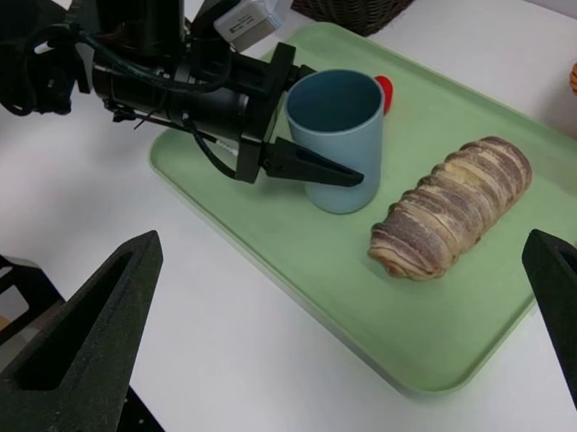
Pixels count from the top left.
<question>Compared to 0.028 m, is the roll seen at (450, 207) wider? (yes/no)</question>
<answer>Yes</answer>
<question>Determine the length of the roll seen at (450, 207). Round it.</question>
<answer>0.15 m</answer>
